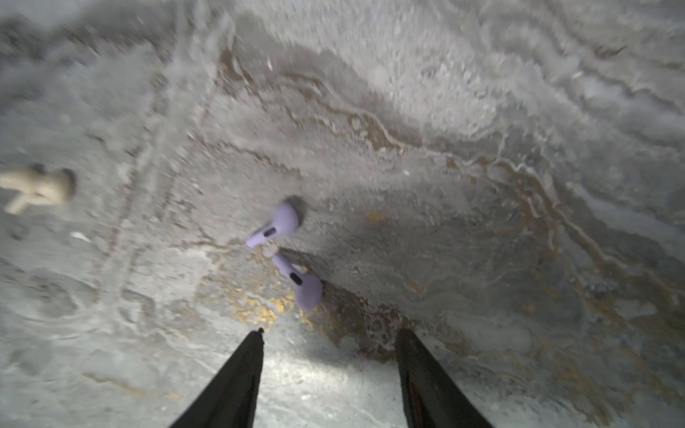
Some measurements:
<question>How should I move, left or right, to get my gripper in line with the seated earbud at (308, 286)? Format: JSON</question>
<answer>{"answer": "left"}</answer>
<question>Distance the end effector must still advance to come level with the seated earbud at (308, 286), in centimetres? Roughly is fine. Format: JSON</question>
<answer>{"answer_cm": 3}</answer>
